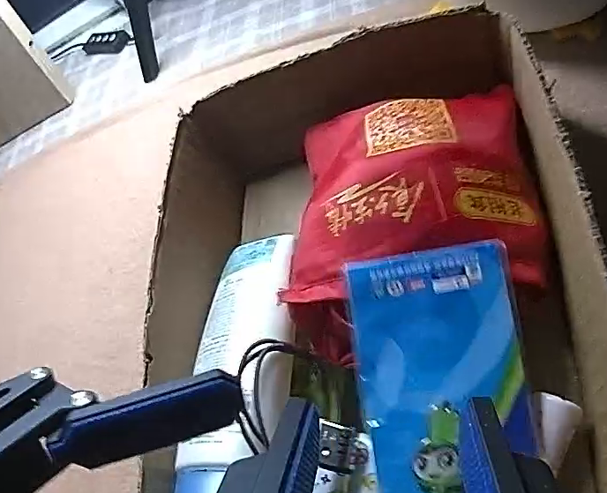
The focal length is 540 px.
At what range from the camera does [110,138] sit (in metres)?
0.42

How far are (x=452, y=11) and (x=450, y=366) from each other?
15.3 centimetres

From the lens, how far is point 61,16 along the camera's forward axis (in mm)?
566

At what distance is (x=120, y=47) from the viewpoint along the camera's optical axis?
0.49 metres

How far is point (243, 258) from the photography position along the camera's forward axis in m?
0.25

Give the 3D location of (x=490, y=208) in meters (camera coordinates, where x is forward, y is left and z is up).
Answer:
(0.193, -0.069, 0.015)

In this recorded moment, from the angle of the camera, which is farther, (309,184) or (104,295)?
(104,295)

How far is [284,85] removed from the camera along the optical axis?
261mm

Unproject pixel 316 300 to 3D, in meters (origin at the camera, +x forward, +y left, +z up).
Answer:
(0.198, -0.005, -0.020)

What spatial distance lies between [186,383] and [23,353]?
0.903 ft

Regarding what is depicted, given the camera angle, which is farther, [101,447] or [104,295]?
[104,295]

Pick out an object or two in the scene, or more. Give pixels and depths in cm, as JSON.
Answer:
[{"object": "blue cartoon packet", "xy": [436, 357], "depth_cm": 17.1}, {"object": "open cardboard box", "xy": [173, 226], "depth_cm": 24.9}]

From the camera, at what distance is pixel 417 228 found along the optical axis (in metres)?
0.19

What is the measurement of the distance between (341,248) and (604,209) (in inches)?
4.74

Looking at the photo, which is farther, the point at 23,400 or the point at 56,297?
the point at 56,297

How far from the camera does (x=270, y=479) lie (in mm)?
91

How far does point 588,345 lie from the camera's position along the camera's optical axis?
16.9cm

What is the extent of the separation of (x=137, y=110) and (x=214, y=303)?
0.24m
